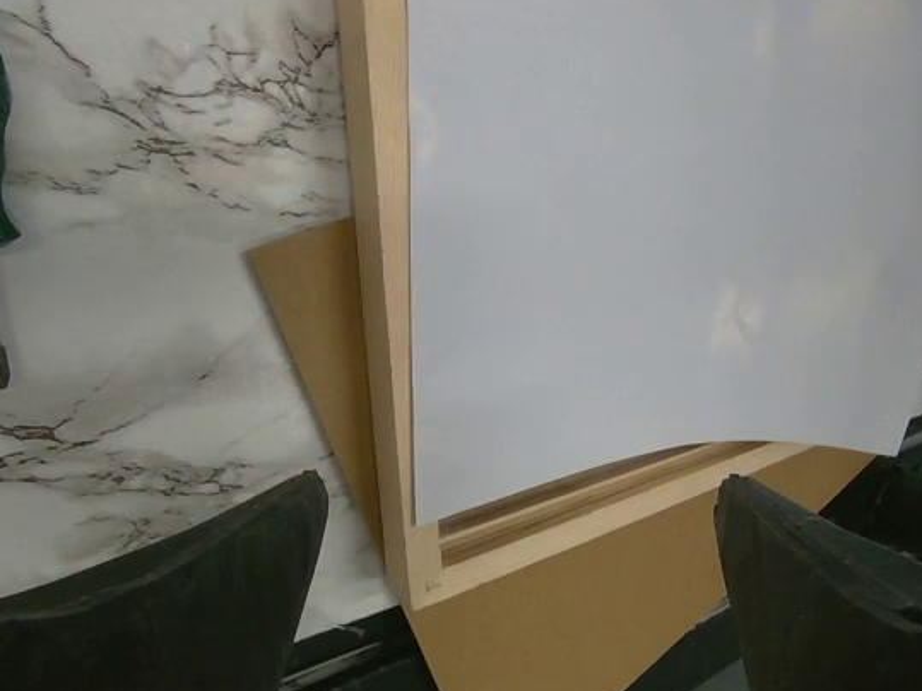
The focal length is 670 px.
**Question:** Side of the white sheet at (697, 204) with respect to the end effector: left or right?
**Answer:** The white sheet at (697, 204) lies to the gripper's right.

**Question:** If the end effector travels 10 centimeters straight along where it's pointed, does it stop short of the white sheet at (697, 204)?
**Answer:** yes

